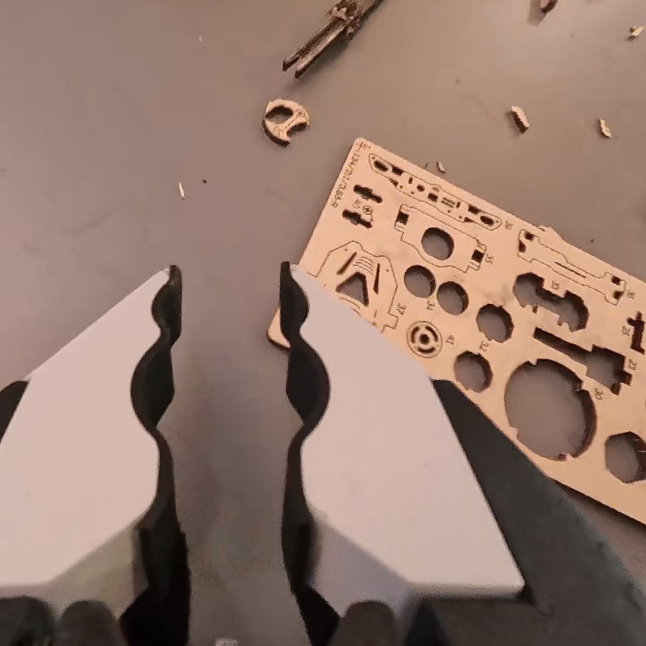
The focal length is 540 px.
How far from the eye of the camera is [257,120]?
20.4 centimetres

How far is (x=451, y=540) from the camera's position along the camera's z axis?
7.1 centimetres

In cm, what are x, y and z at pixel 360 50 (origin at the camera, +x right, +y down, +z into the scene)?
(1.3, -11.3, 23.0)

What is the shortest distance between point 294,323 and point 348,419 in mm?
39

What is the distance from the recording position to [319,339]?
10.5 centimetres

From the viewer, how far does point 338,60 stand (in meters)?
0.225

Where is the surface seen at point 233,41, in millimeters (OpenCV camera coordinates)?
(-37, -111, 210)

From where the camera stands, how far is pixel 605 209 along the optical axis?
0.817ft

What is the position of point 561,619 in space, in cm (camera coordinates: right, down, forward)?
(2.5, 3.3, 6.4)

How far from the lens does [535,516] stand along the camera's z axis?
7.6 cm

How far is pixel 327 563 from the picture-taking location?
0.230ft

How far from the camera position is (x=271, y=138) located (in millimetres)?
203

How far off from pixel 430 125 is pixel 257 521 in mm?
170

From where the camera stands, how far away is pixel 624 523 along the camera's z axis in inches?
8.16
